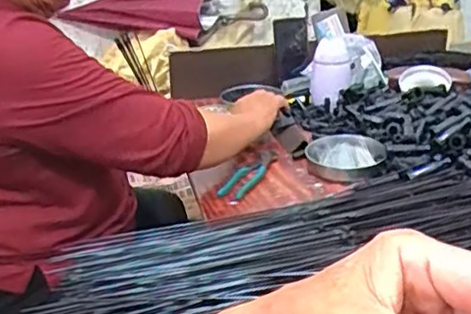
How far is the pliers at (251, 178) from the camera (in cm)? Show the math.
Edge pixels: (220, 198), (271, 151)
Actual size parallel to the image plane ≈ 11.1 cm
Apparent size = √((271 − 220)² + (198 − 151)²) = 69 px
Focal length ≈ 620 px
Distance from the camera = focal length × actual size ÷ apparent size = 620 × 11.1 ÷ 69 = 99.7 cm
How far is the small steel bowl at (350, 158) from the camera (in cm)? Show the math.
Edge pixels: (305, 157), (386, 157)
Actual size parallel to the image plane ≈ 12.9 cm
Apparent size = 386 − 305 = 81 px
Distance from the camera = focal length × actual size ÷ apparent size = 620 × 12.9 ÷ 81 = 98.7 cm
